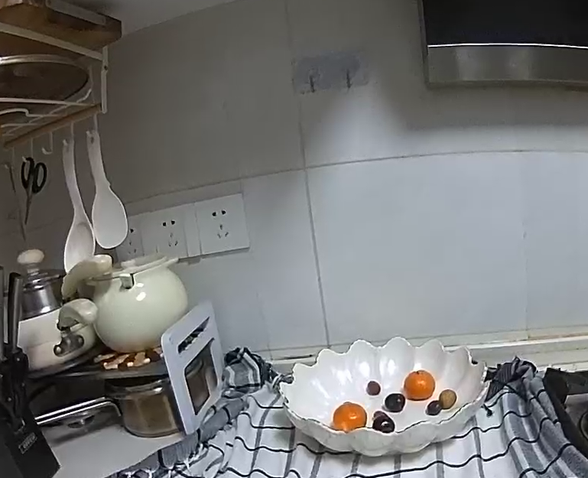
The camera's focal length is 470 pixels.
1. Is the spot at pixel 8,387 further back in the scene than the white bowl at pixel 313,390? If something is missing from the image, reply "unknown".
no
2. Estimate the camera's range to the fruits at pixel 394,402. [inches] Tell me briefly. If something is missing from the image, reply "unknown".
Looks like 24.2 inches.
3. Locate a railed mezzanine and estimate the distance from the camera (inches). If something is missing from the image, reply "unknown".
unknown
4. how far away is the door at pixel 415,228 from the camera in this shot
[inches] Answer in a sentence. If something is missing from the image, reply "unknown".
unknown
